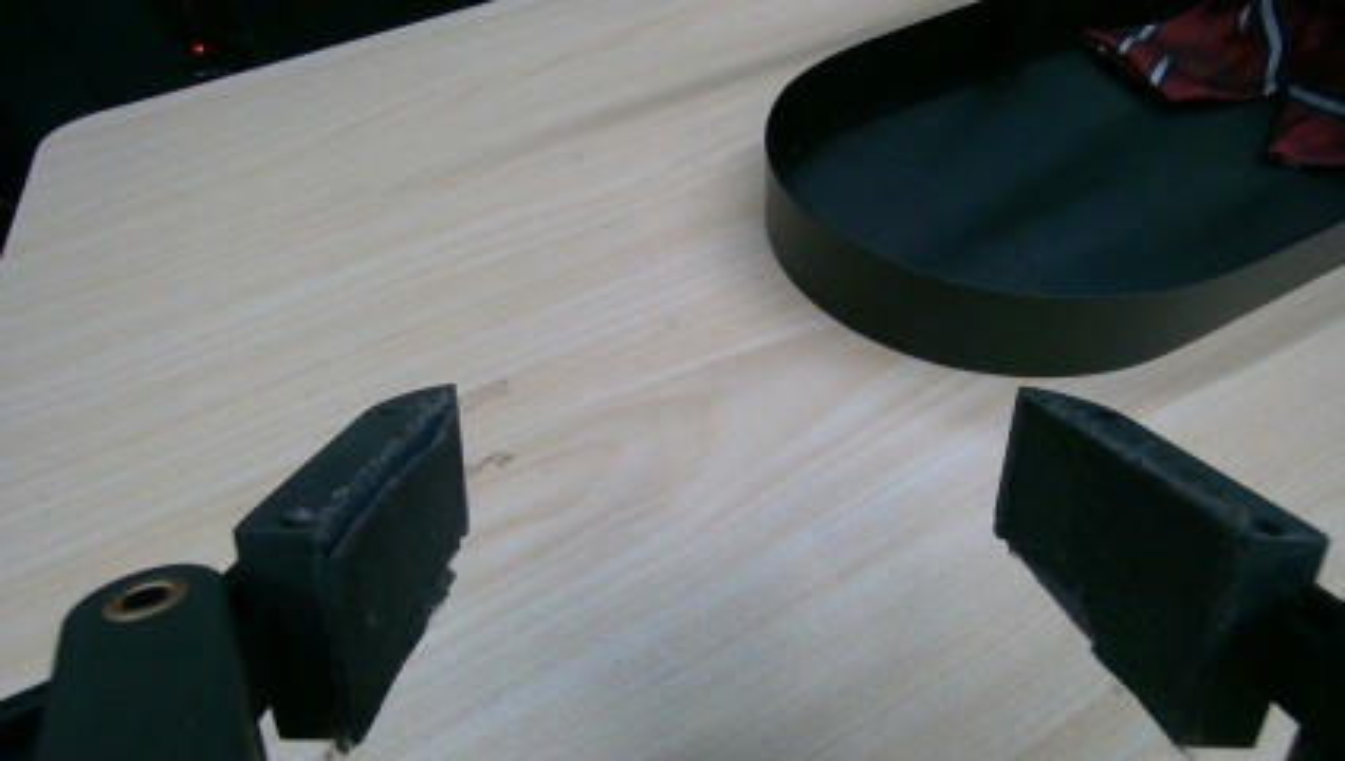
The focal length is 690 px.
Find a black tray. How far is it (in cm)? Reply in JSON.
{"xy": [1029, 220], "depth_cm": 23.0}
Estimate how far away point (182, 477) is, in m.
0.200
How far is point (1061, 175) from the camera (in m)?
0.243
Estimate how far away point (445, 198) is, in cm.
28.2
